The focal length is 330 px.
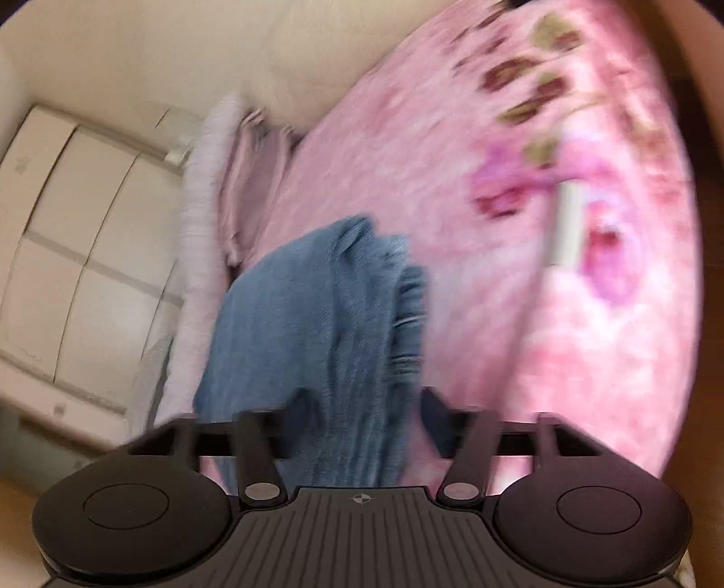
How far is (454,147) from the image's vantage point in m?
0.244

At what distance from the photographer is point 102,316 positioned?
1.779 metres

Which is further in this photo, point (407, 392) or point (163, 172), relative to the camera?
point (163, 172)

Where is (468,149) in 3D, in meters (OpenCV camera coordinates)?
(0.083, -0.125, 0.225)

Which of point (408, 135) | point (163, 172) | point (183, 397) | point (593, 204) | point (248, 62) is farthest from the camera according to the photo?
point (163, 172)

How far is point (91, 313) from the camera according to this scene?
173.5cm

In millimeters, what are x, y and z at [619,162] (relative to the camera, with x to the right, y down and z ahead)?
(139, -82, 128)

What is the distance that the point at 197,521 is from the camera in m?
0.045

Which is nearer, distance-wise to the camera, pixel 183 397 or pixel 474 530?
pixel 474 530

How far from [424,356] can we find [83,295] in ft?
7.867

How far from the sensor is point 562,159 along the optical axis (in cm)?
14.8

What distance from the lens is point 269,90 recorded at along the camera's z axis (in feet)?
2.670

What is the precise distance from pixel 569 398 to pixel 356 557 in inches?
4.71

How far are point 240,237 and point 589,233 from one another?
0.860 m

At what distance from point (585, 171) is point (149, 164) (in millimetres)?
2506

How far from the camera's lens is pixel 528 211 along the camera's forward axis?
6.38 inches

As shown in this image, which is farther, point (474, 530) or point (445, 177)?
point (445, 177)

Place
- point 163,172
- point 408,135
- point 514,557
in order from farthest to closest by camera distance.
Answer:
point 163,172 > point 408,135 > point 514,557

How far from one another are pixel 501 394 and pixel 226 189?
86.0 centimetres

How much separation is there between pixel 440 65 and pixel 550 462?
0.440 metres

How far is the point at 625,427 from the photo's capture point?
0.320 feet

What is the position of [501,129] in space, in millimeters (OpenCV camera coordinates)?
(100, -130, 197)

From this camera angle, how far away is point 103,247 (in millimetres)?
1746
